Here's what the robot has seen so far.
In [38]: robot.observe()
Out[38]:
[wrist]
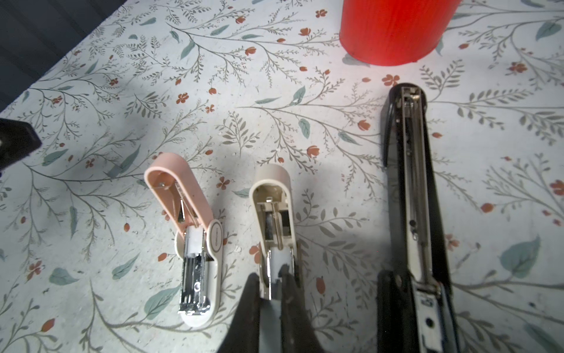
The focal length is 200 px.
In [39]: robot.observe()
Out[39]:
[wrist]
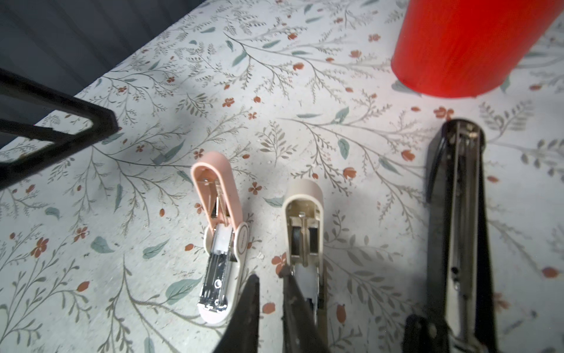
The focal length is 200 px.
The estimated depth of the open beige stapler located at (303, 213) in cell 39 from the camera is 10.8 centimetres.
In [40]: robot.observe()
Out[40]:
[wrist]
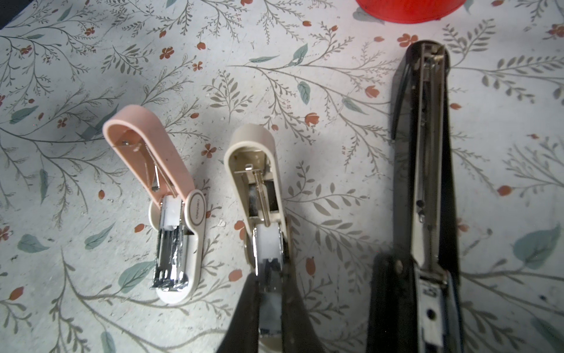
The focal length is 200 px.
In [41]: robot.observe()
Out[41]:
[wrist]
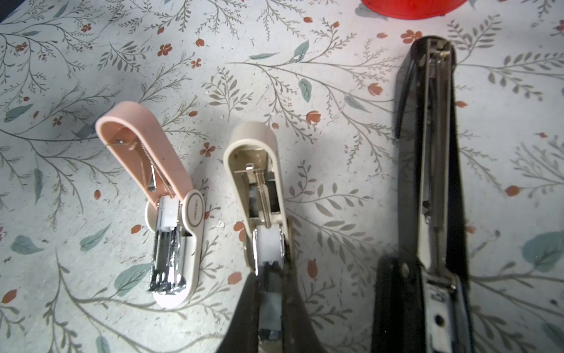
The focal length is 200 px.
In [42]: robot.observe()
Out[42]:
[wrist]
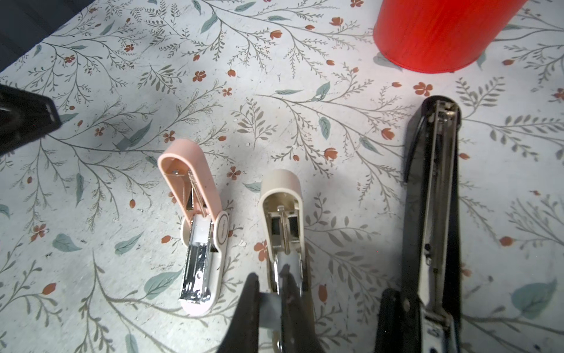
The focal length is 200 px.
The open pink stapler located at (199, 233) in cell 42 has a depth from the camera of 14.3 centimetres.
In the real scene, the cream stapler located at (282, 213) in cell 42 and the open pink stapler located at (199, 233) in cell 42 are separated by 7.1 centimetres, point to point.
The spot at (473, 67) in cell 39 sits 17.1 centimetres from the camera.
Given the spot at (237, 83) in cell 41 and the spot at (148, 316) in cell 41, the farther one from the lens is the spot at (237, 83) in cell 41.
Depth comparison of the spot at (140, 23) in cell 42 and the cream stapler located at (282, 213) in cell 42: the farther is the spot at (140, 23) in cell 42.
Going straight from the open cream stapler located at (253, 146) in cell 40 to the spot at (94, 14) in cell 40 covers 34.4 centimetres.
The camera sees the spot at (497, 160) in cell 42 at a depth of 15.5 centimetres.
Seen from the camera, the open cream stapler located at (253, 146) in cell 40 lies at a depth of 7.9 centimetres.
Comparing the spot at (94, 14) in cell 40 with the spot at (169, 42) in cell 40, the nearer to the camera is the spot at (169, 42) in cell 40.
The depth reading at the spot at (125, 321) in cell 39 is 15.5 centimetres.
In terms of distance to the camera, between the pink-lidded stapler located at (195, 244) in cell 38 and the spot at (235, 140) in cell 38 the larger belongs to the spot at (235, 140) in cell 38.
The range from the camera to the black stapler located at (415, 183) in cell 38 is 13.0 centimetres.
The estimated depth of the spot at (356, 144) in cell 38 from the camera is 17.8 centimetres.
